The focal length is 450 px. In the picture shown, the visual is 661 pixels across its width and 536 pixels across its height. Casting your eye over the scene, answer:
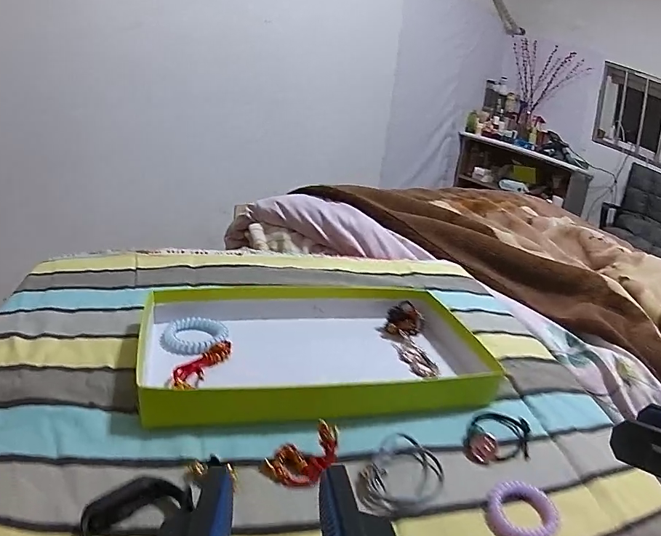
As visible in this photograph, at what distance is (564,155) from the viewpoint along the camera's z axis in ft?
7.080

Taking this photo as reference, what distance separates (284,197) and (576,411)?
68.4 cm

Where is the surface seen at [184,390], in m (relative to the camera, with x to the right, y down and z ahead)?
(-0.090, 0.074, 0.258)

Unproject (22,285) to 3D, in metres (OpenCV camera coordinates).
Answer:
(-0.352, 0.004, 0.430)

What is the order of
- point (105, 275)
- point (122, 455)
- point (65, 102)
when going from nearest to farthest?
point (122, 455)
point (105, 275)
point (65, 102)

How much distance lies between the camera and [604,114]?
2248mm

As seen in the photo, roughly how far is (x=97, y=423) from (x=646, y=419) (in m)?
0.329

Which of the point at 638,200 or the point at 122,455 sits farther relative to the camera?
the point at 638,200

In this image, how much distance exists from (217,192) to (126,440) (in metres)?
1.379

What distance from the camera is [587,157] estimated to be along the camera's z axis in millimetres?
2357

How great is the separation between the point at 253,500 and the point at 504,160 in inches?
106.67

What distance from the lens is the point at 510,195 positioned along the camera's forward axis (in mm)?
1578

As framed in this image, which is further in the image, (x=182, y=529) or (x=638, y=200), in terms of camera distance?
(x=638, y=200)

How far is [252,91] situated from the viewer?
149.5cm

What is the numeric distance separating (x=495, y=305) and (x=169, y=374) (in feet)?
1.333

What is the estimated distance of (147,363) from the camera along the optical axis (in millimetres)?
313

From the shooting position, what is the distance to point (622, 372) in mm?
532

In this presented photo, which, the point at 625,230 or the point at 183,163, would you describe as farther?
the point at 625,230

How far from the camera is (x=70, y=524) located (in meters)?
0.180

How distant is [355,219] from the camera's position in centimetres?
81.7

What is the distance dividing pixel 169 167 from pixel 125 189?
6.44 inches

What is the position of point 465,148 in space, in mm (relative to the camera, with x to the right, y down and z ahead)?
(816, -742, 2556)

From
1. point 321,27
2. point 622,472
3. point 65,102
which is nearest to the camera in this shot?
point 622,472
